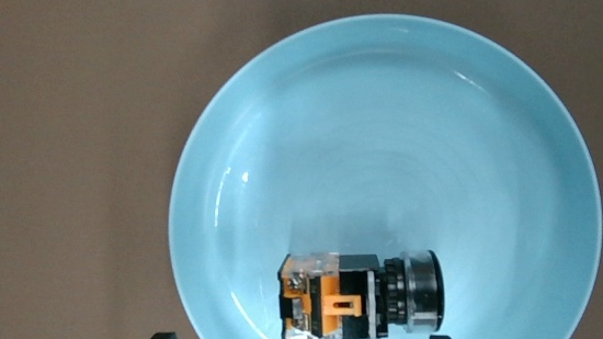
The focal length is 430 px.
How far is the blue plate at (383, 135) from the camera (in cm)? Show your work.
Physical span ≈ 18.3 cm
Opposite edges: (190, 317), (577, 130)
Span in pixels = √((577 - 190)² + (317 - 130)²) = 430 px
Depth = focal length · physical span / span in pixels = 430 · 18.3 / 430 = 18.3 cm
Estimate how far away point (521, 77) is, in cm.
17.6
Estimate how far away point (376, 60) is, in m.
0.19
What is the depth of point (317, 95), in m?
0.19
